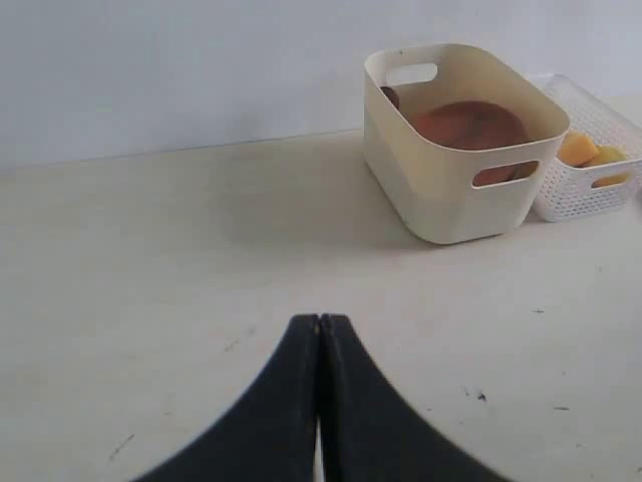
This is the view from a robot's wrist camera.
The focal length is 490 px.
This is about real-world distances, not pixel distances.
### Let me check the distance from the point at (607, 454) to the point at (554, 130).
Close to 12.5 in.

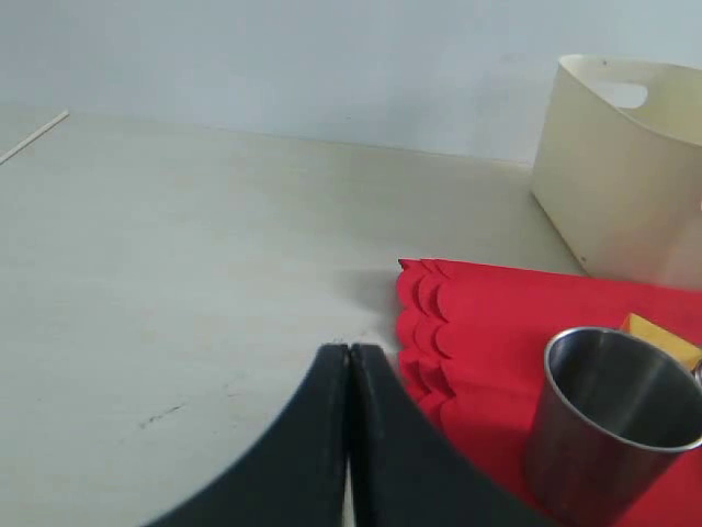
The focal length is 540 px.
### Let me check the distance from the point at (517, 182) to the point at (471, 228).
Close to 5.4 in.

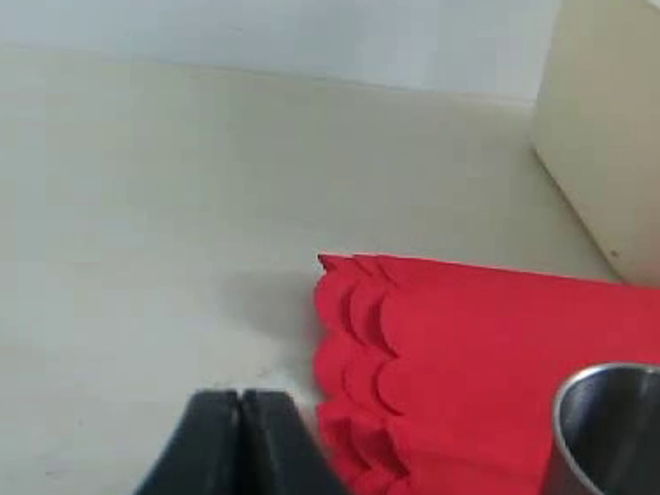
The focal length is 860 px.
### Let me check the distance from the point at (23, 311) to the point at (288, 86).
Close to 13.4 in.

